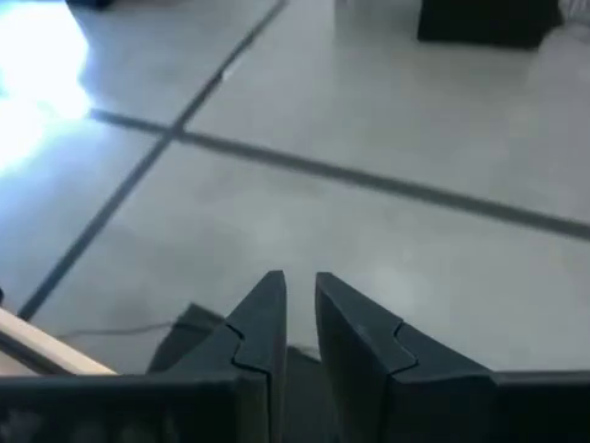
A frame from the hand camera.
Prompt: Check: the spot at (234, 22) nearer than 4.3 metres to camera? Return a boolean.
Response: true

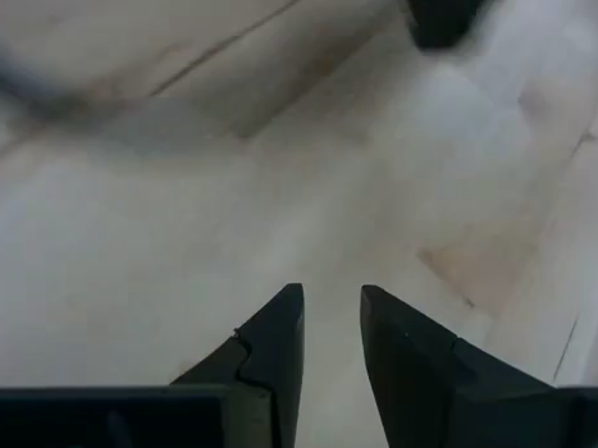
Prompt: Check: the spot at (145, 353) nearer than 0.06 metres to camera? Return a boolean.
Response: false

